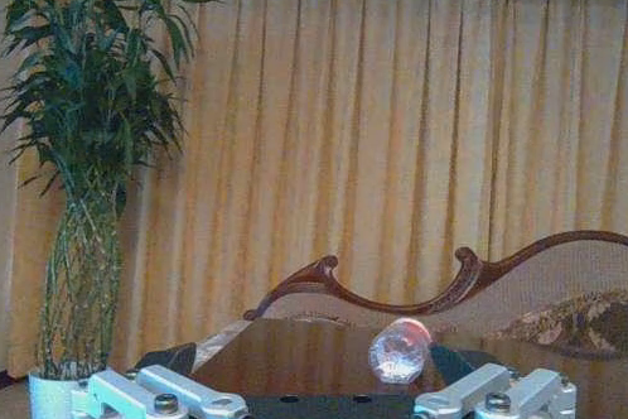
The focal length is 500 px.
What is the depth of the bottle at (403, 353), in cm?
57.4
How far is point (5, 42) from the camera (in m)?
2.61
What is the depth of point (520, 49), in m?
2.58
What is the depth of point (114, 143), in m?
2.04
